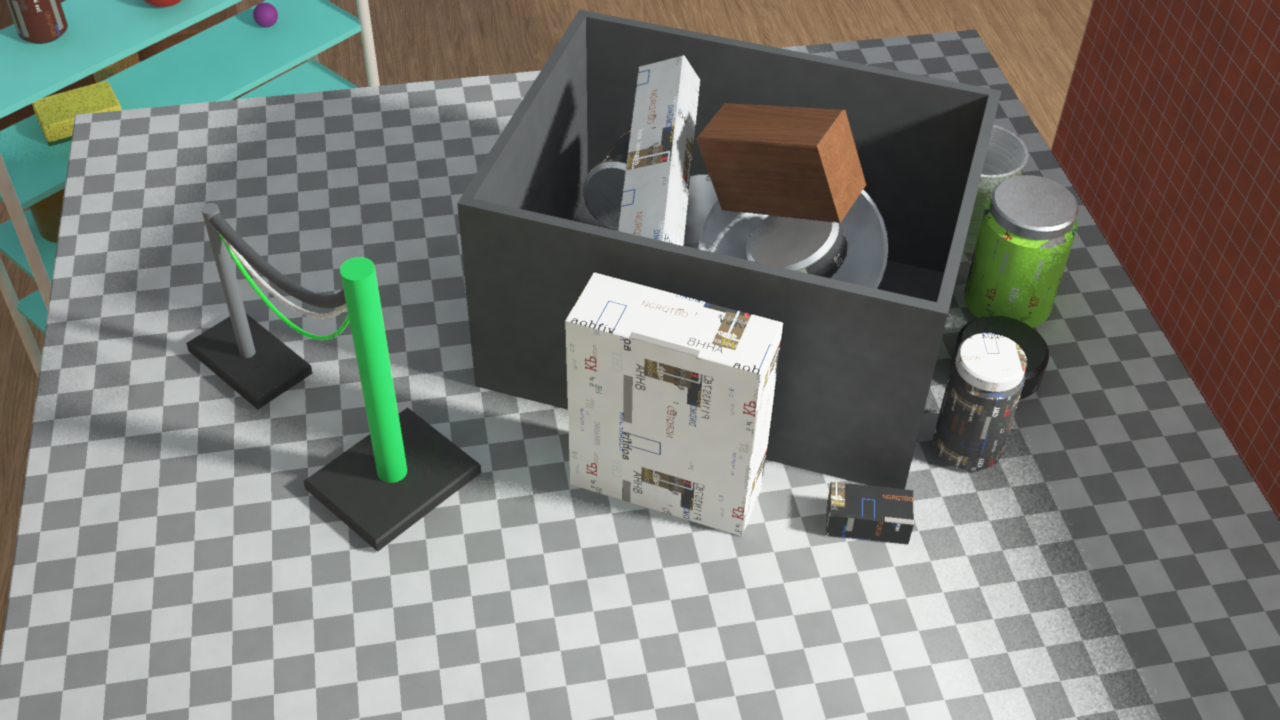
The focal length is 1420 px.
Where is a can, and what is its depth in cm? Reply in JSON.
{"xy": [799, 245], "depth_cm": 122.8}
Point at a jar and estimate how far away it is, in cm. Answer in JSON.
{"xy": [1022, 249], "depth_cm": 129.7}
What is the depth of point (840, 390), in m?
1.170
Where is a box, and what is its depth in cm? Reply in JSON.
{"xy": [870, 513], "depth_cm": 118.4}
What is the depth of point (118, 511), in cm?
120.9
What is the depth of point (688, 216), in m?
1.317
